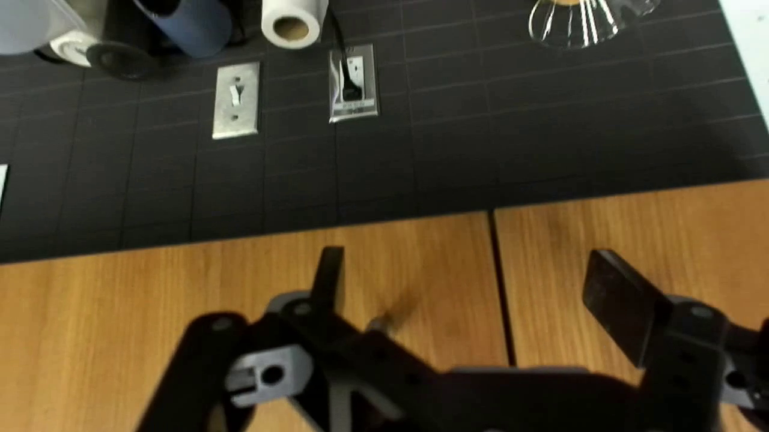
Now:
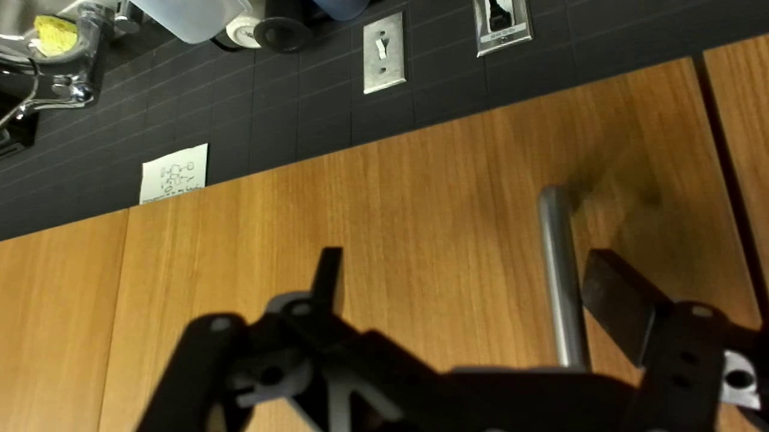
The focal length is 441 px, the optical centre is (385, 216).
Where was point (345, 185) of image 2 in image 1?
[182, 284]
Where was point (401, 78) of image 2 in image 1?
[253, 129]
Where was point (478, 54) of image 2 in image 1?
[330, 120]
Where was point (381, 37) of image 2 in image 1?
[236, 83]
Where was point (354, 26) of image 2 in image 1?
[207, 65]
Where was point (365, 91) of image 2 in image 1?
[214, 136]
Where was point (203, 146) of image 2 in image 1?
[2, 167]
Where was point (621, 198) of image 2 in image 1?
[431, 325]
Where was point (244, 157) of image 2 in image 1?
[58, 187]
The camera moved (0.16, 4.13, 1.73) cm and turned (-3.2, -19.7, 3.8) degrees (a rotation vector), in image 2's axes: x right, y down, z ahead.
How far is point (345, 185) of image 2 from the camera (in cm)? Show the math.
Same point in image 1: (182, 284)
Lens distortion: small
Corrected for the turn = (182, 284) rotated by (3.2, 19.7, -3.8) degrees = (351, 261)
Disparity in y = 261 − 185 = 76 px
Pixels from centre = 261 − 216 = 45 px
Depth = (focal length × move down − pixels from centre × move ahead) ÷ disparity = (441 × 4.13 − 45 × 1.73) ÷ 76 = (1821.33 − 77.85) ÷ 76 = 1743.48 ÷ 76 = 22.9 cm
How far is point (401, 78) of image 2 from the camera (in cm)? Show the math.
Same point in image 1: (253, 129)
Lens distortion: small
Corrected for the turn = (253, 129) rotated by (3.2, 19.7, -3.8) degrees = (402, 111)
Disparity in y = 111 − 78 = 33 px
Pixels from centre = 111 − 216 = -105 px
Depth = (focal length × move down − pixels from centre × move ahead) ÷ disparity = (441 × 4.13 − (-105) × 1.73) ÷ 33 = (1821.33 − (-181.65)) ÷ 33 = 2002.98 ÷ 33 = 60.7 cm
